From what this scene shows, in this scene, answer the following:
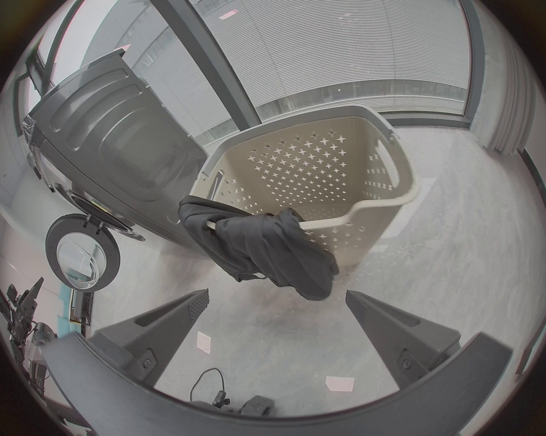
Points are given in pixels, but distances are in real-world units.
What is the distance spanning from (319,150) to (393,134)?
0.195 metres

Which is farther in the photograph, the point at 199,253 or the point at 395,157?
the point at 199,253

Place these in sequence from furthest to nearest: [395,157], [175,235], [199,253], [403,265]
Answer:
[199,253] > [175,235] > [403,265] > [395,157]

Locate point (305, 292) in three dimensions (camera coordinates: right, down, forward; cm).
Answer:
(6.7, 15.6, 28.3)

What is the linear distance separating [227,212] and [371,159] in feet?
1.051

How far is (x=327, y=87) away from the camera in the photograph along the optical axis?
1.907ft

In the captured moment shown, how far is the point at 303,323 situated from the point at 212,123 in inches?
44.48

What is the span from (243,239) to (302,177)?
30.0 cm

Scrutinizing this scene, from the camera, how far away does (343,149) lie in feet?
1.049

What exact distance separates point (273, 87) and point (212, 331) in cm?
116.0

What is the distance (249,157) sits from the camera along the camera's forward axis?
1.285 ft

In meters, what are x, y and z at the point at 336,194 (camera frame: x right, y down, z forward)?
(0.210, -0.076, 0.468)

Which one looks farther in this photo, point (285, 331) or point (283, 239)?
point (285, 331)

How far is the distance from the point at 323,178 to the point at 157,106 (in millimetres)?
608

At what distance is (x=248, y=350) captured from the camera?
0.380 m

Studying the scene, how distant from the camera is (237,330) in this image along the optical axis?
42.9 cm

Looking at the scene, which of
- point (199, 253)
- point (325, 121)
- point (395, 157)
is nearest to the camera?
point (395, 157)

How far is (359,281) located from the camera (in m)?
0.375

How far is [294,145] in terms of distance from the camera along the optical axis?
343mm

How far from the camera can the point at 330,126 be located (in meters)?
0.280

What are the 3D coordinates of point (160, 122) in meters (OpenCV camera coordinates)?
(-0.378, -0.320, 0.364)

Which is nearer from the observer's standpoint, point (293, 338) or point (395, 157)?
point (395, 157)

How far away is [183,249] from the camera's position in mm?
491
